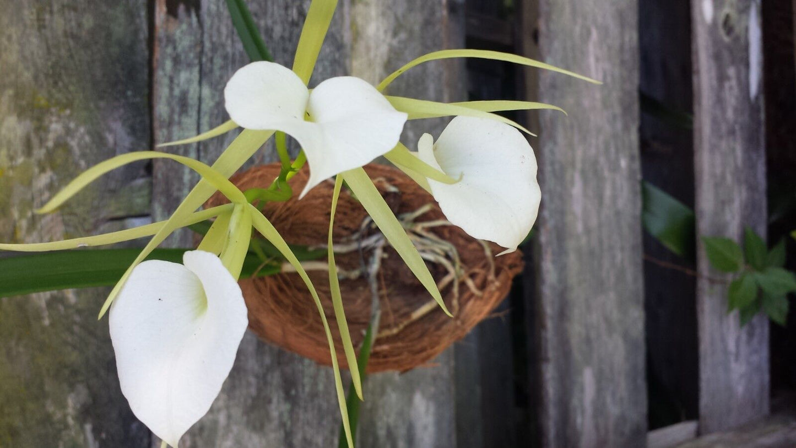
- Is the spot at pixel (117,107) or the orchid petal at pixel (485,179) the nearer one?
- the orchid petal at pixel (485,179)
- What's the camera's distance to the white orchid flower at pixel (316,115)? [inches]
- Estimated at 8.5 inches.
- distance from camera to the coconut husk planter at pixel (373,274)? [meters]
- 0.467 meters or so.
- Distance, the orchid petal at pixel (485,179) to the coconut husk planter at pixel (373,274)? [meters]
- Estimated: 0.231 meters.
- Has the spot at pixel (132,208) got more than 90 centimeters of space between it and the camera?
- No.
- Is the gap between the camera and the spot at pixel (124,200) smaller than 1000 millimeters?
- Yes.
